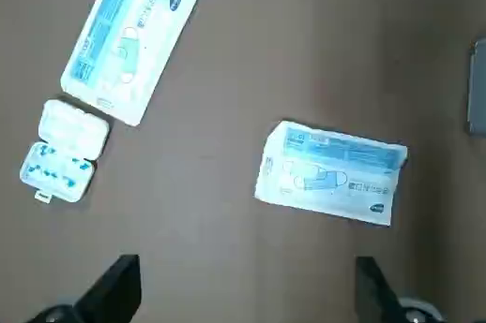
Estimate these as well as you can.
Which vertical edge of the frame is not the closest one to the case at column 57, row 167, right or left? Answer in JSON.
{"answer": "right"}
To bring the case at column 57, row 167 to the middle of the view, should the viewport pan left or right? Answer in JSON.
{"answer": "left"}
